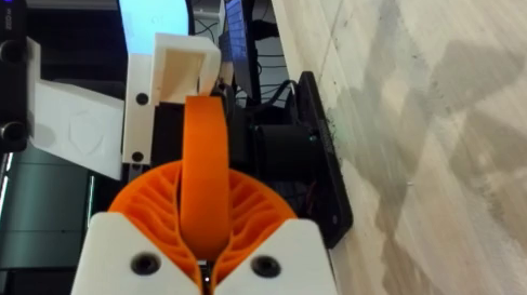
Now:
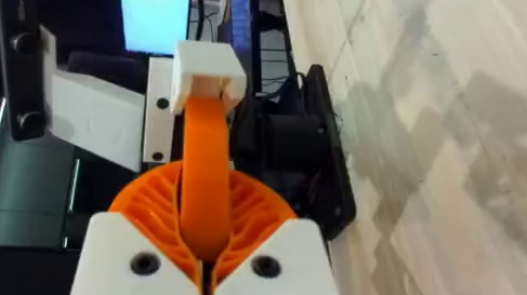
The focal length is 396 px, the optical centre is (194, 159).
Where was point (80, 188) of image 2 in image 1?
[96, 205]
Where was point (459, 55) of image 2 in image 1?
[436, 56]
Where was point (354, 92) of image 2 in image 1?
[343, 97]
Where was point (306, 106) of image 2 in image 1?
[299, 114]
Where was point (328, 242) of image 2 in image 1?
[328, 249]
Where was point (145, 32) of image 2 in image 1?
[147, 47]
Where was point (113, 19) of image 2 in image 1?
[116, 37]
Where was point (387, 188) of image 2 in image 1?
[380, 194]
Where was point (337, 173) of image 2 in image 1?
[331, 180]
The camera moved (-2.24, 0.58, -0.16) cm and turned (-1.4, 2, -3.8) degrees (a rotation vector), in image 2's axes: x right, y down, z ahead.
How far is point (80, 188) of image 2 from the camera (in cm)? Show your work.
Same point in image 1: (96, 205)
Lens distortion: small
With the camera's turn undone = (96, 205) rotated by (1.4, -2, 3.8) degrees = (79, 189)
Parallax in x = 79 - 80 = -1 px, too small to triangulate
Depth: about 390.5 cm
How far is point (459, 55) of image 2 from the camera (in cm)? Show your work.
Same point in image 1: (436, 56)
Lens distortion: small
With the camera's turn undone = (436, 56) rotated by (1.4, -2, 3.8) degrees = (425, 63)
Parallax in x = 425 - 459 = -34 px
Pixels from centre = 425 - 194 = 231 px
Depth = (focal length * move right - pixels from centre * move ahead) / parallax = (396 * (-2.24) - 231 * (-0.16)) / (-34) = (-887.04 - (-36.96)) / (-34) = -850.08 / (-34) = 25.0 cm
